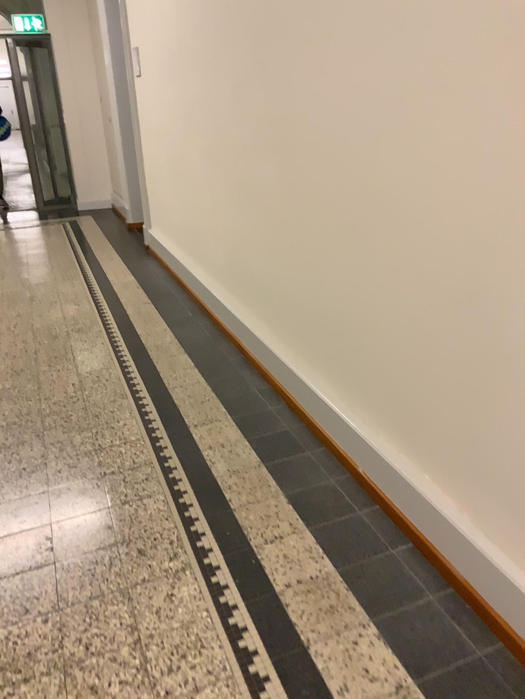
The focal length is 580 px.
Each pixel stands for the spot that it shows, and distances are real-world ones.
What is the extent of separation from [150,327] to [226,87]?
4.99ft

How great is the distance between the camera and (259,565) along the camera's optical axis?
180 cm

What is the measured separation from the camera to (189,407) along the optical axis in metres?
2.75

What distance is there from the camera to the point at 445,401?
5.41 ft

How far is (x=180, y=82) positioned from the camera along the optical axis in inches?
149

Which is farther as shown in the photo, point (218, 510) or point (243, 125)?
point (243, 125)

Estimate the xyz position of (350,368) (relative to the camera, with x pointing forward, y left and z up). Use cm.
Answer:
(219, -34, -10)

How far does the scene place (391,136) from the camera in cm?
167

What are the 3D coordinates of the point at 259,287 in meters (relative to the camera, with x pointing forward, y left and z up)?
(2.94, 0.01, 0.28)

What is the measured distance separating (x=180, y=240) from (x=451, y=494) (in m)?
3.40

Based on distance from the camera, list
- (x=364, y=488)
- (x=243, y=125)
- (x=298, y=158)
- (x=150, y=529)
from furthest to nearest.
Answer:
(x=243, y=125)
(x=298, y=158)
(x=364, y=488)
(x=150, y=529)

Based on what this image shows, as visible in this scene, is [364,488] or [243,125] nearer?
[364,488]

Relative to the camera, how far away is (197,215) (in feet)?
12.8

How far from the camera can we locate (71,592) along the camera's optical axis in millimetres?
1730

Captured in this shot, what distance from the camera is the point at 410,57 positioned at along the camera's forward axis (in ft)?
5.03

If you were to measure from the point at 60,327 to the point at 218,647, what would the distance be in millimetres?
2720

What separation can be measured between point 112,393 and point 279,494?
3.88ft

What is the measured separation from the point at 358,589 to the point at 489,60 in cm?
143

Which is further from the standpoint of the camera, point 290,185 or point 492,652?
point 290,185

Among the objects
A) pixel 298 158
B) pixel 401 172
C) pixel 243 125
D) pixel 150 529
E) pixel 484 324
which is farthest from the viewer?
pixel 243 125

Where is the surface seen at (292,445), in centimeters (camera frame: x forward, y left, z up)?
(243, -13, -43)

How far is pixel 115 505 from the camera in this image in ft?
6.88

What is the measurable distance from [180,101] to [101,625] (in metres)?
3.28
